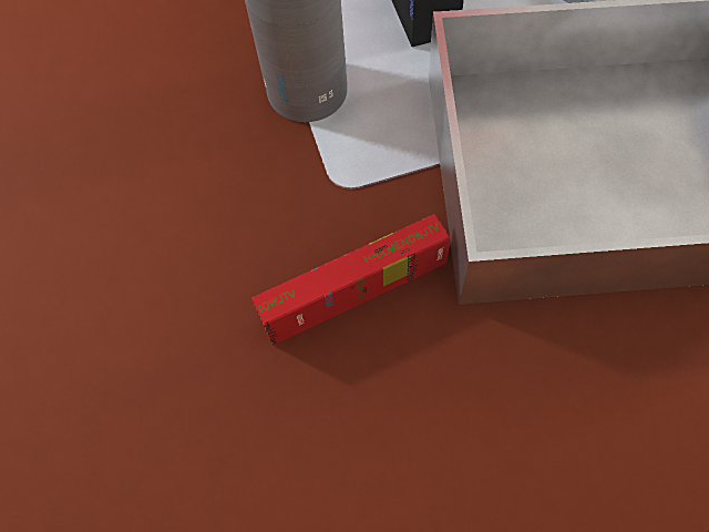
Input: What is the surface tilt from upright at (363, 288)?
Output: 0 deg
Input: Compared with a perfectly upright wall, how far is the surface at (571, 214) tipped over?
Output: 90 deg
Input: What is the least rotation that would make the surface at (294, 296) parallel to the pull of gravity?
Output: 90 deg
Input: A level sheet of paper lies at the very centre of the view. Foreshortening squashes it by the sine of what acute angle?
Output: 66 deg
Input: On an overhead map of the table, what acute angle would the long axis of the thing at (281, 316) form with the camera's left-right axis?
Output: 26 deg
